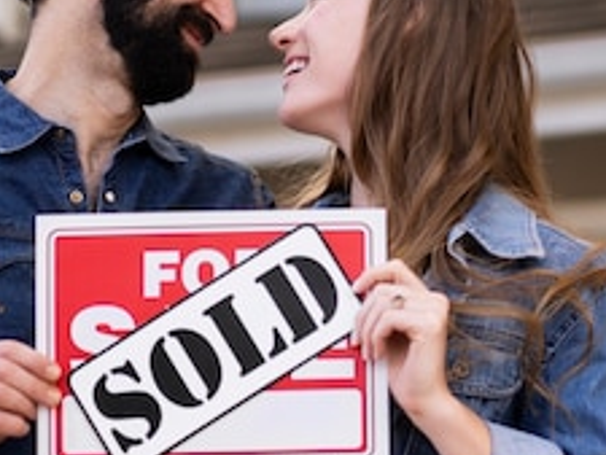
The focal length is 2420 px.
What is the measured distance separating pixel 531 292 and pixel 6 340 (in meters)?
0.64

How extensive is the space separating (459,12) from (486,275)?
357mm

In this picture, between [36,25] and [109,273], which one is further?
[36,25]

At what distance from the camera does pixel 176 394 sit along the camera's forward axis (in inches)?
109

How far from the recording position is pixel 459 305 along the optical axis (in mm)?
2821

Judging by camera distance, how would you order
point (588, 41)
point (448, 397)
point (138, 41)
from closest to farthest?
point (448, 397), point (138, 41), point (588, 41)

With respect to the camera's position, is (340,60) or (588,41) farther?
(588,41)

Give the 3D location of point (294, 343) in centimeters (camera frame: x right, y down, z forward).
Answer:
(-1, 13, 276)

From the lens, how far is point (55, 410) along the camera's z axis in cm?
275

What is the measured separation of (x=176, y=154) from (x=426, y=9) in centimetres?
48

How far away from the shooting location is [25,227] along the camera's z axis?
10.3ft

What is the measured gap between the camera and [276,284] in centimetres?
277

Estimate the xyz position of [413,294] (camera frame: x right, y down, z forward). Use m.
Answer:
(0.12, 0.07, 2.69)

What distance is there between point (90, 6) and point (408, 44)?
484 millimetres

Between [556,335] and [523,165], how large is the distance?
0.28 m

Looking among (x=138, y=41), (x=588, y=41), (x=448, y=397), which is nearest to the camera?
(x=448, y=397)

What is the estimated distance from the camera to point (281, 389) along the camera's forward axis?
2754 millimetres

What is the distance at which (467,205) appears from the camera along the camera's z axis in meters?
2.94

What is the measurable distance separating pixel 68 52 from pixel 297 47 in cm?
38

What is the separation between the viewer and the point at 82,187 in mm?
3203

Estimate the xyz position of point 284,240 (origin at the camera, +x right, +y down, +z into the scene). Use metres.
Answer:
(-0.02, 0.02, 2.77)

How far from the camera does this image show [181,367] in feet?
9.10

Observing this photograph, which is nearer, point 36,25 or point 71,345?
point 71,345
